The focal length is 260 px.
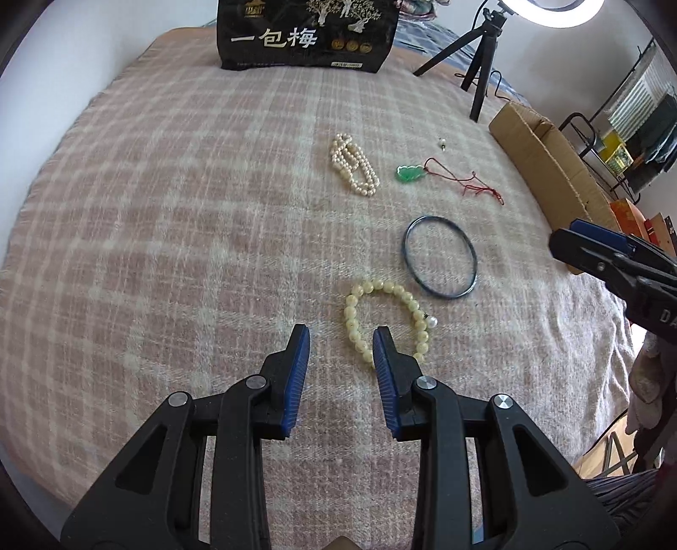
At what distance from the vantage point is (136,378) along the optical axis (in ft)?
0.372

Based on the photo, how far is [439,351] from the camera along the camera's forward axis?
0.162 metres

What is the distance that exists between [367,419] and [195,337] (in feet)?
0.373

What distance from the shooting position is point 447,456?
46 millimetres

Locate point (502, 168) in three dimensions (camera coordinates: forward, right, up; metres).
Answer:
(0.272, 0.211, 0.128)

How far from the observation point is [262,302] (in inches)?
5.96

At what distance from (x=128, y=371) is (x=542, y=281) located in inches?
14.11

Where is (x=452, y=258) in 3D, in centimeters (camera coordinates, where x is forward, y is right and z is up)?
(19.3, 8.9, 0.7)

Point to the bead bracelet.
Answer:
(387, 323)

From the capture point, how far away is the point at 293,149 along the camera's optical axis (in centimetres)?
20.3

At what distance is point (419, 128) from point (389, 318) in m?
0.220

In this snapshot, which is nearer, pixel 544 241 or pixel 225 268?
pixel 225 268

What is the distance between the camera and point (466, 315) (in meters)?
0.176

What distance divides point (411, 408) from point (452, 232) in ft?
0.558

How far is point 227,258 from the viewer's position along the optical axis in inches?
6.16

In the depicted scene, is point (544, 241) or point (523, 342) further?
point (544, 241)

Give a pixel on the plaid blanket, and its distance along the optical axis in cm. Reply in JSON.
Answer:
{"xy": [169, 211], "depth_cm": 15.9}

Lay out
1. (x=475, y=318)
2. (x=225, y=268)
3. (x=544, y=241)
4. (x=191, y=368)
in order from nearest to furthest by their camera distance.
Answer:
(x=191, y=368)
(x=225, y=268)
(x=475, y=318)
(x=544, y=241)

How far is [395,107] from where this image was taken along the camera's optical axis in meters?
0.269
